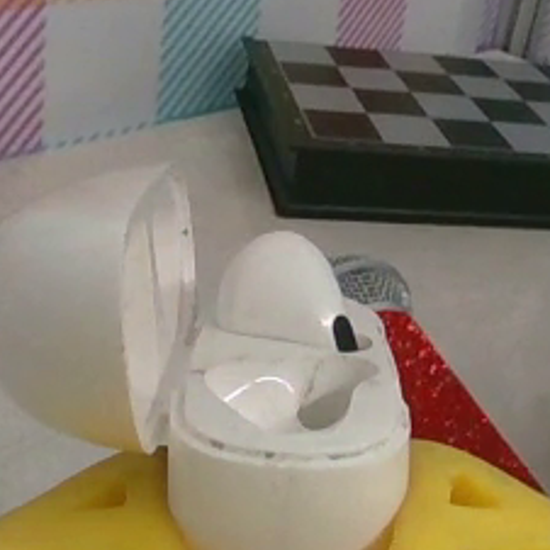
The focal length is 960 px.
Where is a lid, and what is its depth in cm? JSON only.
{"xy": [91, 271], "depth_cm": 7.2}
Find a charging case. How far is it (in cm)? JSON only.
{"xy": [281, 424], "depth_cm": 7.6}
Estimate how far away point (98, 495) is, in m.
0.08
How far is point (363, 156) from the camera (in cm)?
52.1
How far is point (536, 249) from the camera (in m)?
0.53
